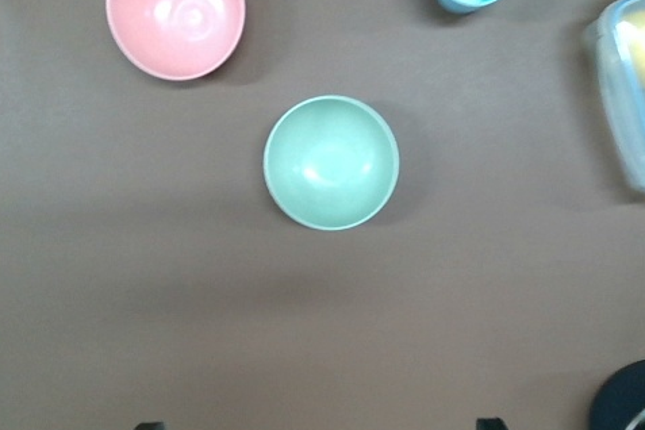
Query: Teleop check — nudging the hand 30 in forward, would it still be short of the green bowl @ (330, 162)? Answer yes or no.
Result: no
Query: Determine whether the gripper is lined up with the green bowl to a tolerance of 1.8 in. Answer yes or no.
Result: no
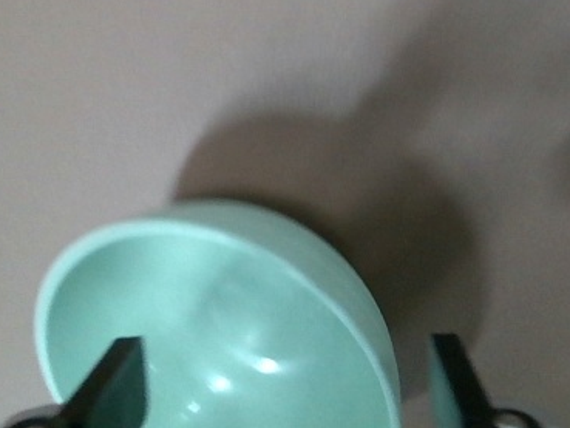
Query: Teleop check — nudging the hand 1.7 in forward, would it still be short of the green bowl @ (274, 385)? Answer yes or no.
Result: yes
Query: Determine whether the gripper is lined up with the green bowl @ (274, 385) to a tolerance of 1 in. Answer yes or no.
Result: no
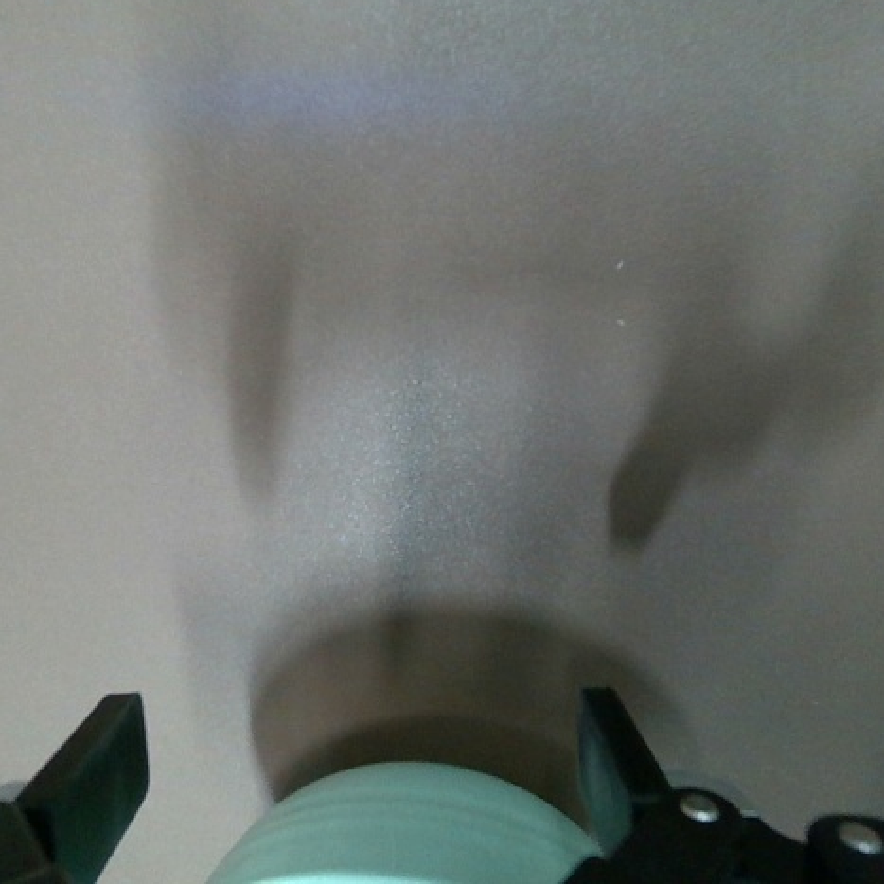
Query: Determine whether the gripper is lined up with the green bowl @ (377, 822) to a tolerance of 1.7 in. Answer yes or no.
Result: yes
